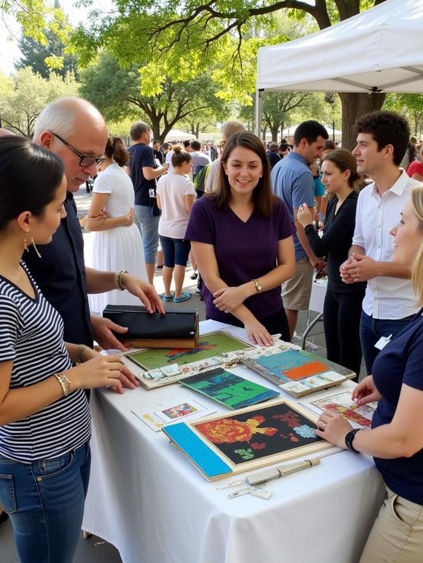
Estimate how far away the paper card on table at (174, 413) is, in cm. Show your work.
Edge pixels: (132, 411), (216, 411)
True size ≈ 27.8 cm
Apparent size = 216 − 132 = 84 px
Focal length ≈ 510 px
Distance from the camera = focal length × true size ÷ apparent size = 510 × 27.8 ÷ 84 = 168.8 cm
